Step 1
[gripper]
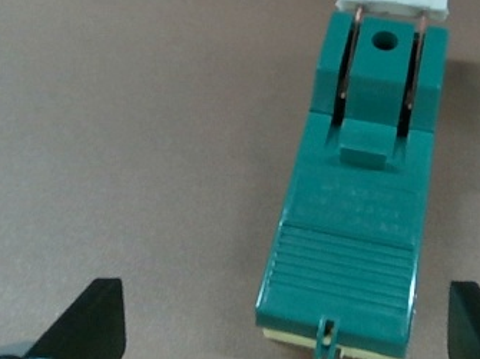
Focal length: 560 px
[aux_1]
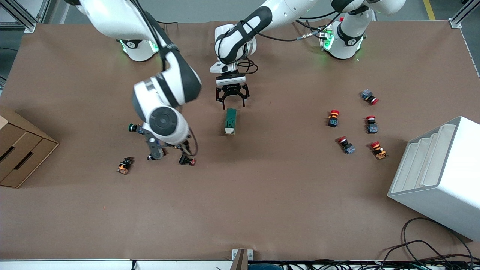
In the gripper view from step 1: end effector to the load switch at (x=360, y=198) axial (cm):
0.8
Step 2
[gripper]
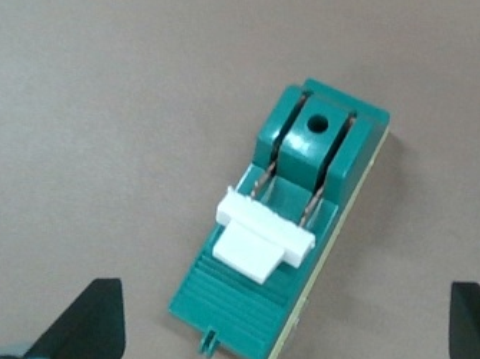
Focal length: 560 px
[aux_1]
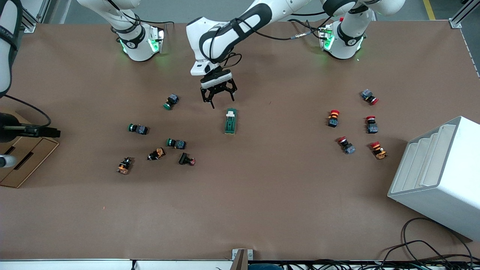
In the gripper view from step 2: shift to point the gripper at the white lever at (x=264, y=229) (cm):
left: 1.1, up: 1.1
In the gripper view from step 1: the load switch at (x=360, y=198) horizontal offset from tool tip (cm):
right: 2.2
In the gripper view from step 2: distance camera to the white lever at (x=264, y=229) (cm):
20.7
